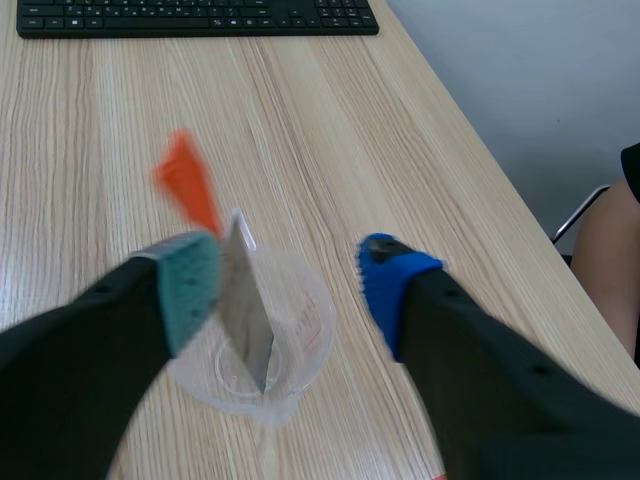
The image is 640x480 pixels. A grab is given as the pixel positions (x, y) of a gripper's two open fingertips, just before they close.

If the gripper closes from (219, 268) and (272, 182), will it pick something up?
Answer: No

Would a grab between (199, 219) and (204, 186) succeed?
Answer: No

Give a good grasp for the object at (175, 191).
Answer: [[154, 214], [224, 196]]

